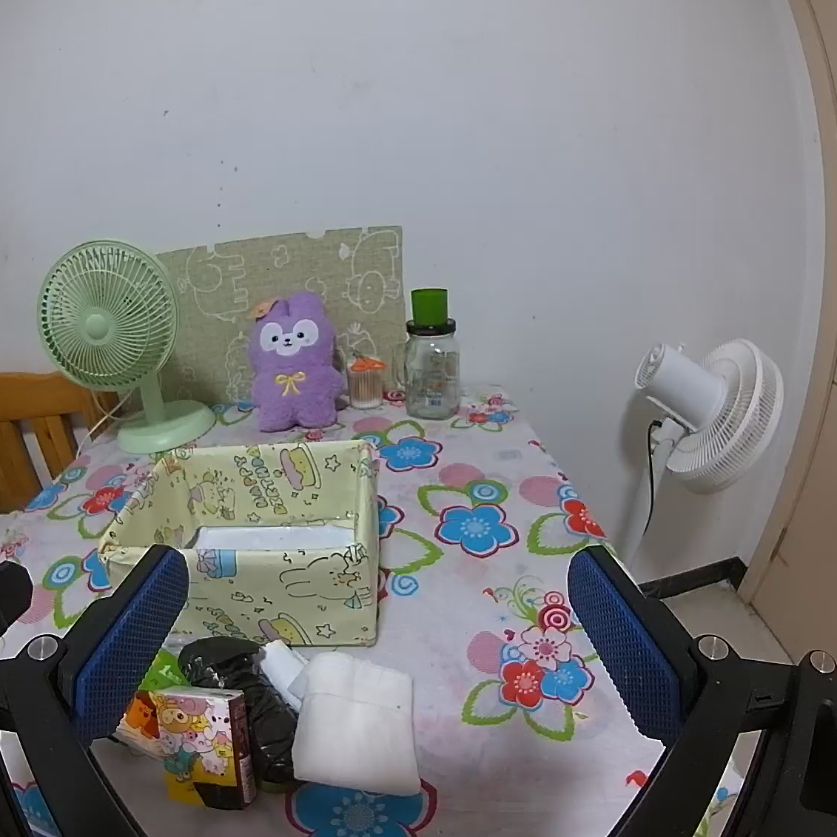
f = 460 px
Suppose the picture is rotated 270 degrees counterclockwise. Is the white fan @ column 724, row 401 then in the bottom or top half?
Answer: Bottom
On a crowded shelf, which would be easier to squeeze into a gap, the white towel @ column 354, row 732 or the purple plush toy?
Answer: The white towel
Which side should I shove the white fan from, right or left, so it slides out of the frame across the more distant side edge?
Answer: Right
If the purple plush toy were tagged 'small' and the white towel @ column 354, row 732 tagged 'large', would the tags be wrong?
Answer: Yes
